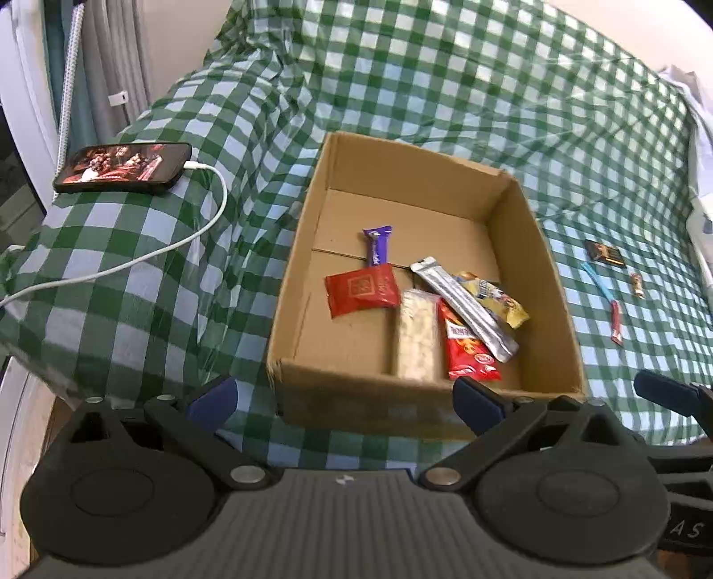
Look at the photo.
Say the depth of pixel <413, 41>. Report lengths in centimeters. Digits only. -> 50.2
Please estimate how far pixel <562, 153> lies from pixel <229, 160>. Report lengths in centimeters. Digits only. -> 67.0
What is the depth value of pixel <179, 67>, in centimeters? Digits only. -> 70.3
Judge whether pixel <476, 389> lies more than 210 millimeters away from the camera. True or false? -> False.
